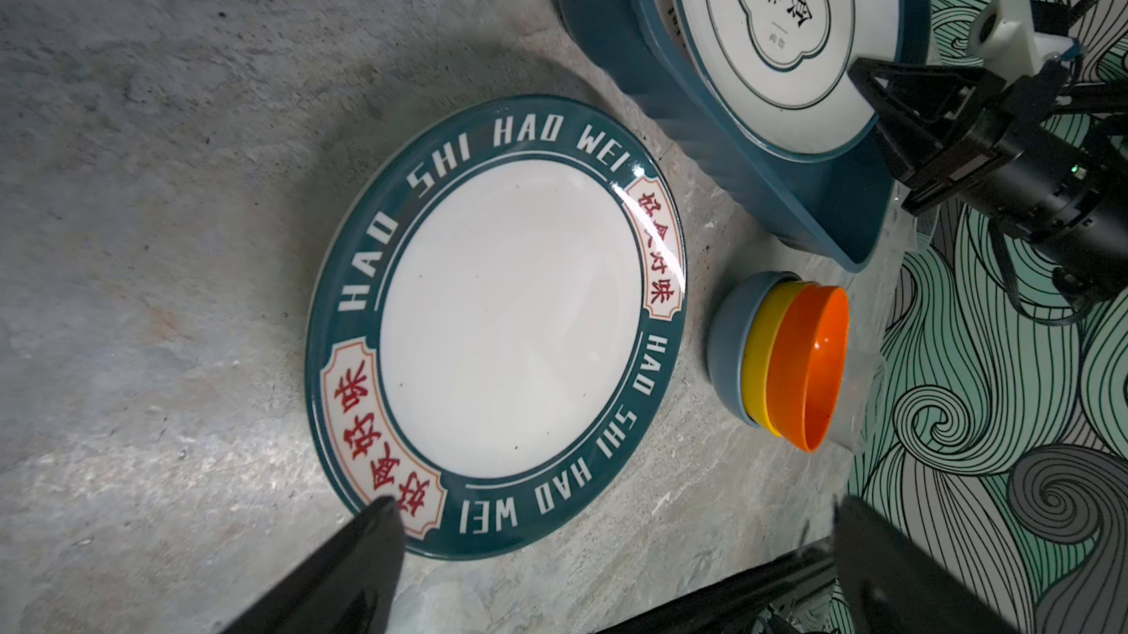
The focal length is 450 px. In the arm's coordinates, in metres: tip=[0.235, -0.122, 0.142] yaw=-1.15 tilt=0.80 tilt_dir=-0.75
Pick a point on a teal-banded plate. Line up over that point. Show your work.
Teal-banded plate: pixel (495, 327)
Going straight down, the gripper lands at: (403, 352)
Gap right in the image ≈ 0.045 m
Gap up in the image ≈ -0.003 m
Image right, in the arm's axes = (cos(yaw), sin(yaw)) = (cos(-1.15), sin(-1.15)) = (0.408, -0.913)
Image up, in the arm's axes = (-sin(yaw), cos(yaw)) = (0.913, 0.408)
Move = gap right × image right + gap up × image up = 0.045 × (0.408, -0.913) + (-0.003) × (0.913, 0.408) = (0.016, -0.042) m
New position = tip + move = (0.235, -0.122) + (0.016, -0.042) = (0.251, -0.164) m
Length of the move = √(0.016² + (-0.042)²) = 0.045 m
Lined up before the move (within 0.02 m)? 0.045 ≥ 0.02, so no
